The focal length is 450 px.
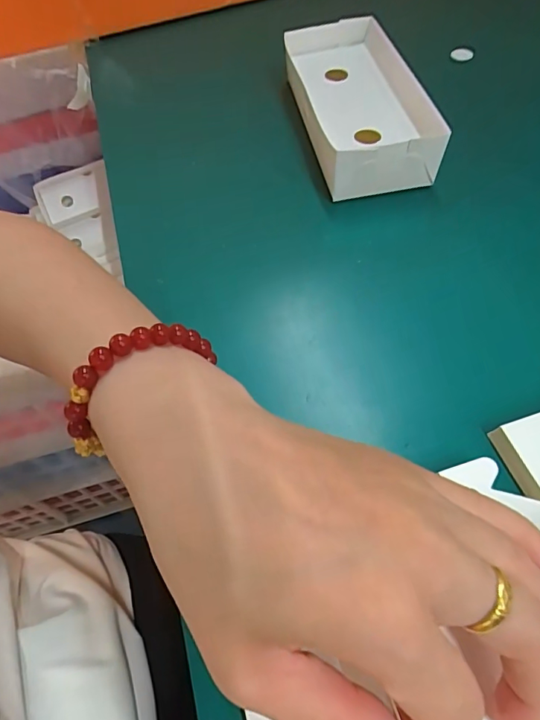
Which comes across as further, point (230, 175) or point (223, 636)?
point (230, 175)

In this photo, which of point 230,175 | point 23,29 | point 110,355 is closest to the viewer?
point 110,355

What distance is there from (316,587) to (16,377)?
35.2 cm

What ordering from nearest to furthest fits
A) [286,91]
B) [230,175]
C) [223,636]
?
1. [223,636]
2. [286,91]
3. [230,175]

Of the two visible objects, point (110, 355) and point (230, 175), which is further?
point (230, 175)

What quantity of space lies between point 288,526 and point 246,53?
1.988 feet

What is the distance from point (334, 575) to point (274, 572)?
15 millimetres

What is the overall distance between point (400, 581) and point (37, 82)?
0.856 m

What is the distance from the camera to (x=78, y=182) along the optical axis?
31.46 inches

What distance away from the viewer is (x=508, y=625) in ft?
0.398

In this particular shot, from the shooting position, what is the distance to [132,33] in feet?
1.615

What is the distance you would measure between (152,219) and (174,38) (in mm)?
353

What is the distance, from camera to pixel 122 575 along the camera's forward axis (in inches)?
14.29

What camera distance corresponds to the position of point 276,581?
115 millimetres

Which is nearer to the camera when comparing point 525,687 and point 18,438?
point 525,687

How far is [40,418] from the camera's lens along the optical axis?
461 millimetres

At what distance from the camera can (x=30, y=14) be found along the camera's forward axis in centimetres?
48.3

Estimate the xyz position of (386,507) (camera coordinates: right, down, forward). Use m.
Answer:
(0.032, 0.041, 0.126)

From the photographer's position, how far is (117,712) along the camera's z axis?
0.261 metres

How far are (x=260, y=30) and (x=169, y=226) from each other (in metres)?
0.371

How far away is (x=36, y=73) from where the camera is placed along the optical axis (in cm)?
68.4

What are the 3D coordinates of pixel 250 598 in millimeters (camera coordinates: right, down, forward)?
(-5, 62, 117)

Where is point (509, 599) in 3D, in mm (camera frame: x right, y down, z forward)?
(65, 65, 122)
